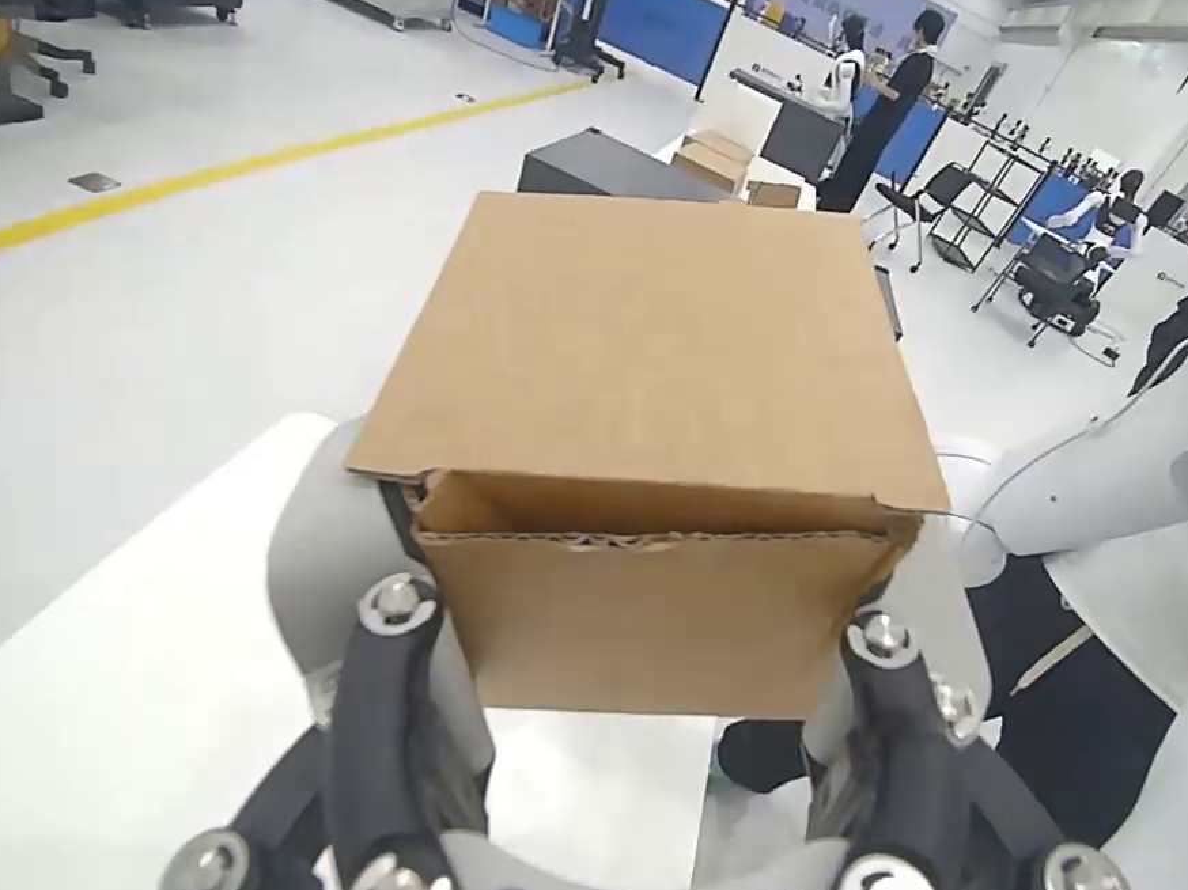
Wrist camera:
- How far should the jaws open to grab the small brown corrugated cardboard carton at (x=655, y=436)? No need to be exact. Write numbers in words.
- Nine centimetres.
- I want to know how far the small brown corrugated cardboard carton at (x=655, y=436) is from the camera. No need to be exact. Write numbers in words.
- Ten centimetres.
